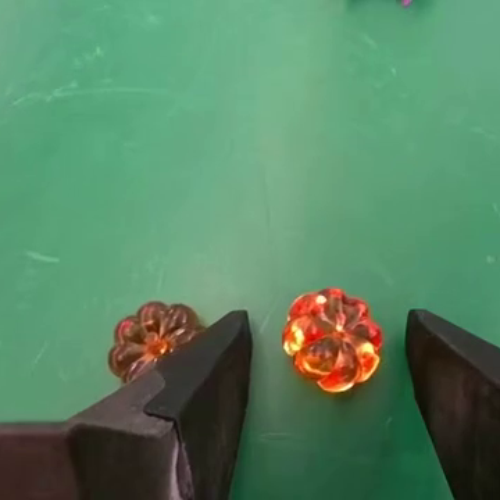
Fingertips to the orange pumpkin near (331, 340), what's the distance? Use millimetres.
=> 10 millimetres
